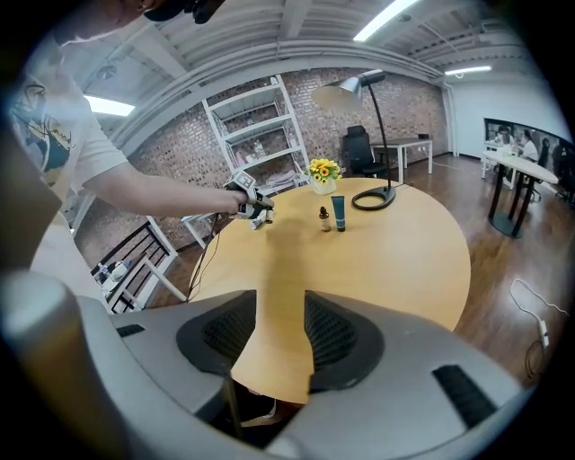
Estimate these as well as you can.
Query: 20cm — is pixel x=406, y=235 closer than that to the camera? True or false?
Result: False.
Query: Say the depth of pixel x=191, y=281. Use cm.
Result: The camera is 41.9cm from pixel x=191, y=281.
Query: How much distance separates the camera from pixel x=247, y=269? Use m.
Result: 0.390m from the camera.
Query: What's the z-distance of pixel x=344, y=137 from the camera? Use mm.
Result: It's about 2005mm away.
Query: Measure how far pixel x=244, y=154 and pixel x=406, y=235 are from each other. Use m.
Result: About 2.406m apart.
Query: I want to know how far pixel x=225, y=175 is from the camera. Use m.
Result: The camera is 2.219m from pixel x=225, y=175.
